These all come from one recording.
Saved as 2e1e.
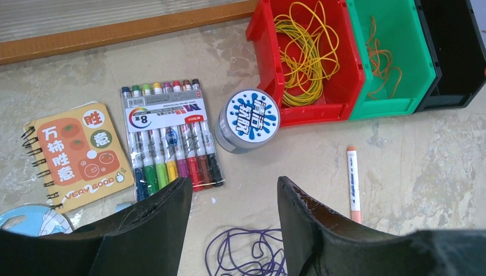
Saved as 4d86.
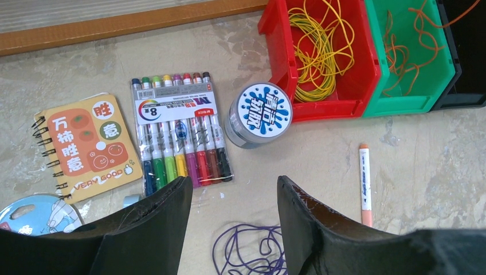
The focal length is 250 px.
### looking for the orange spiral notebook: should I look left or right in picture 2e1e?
left

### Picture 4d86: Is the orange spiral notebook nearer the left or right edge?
left

